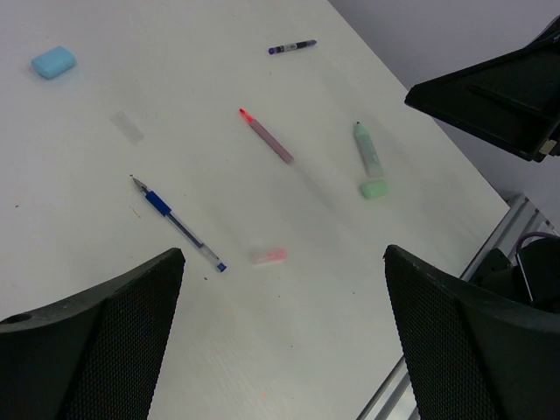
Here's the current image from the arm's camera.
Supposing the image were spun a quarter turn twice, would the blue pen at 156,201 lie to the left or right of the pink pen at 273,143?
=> right
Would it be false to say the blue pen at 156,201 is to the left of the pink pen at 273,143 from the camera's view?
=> no
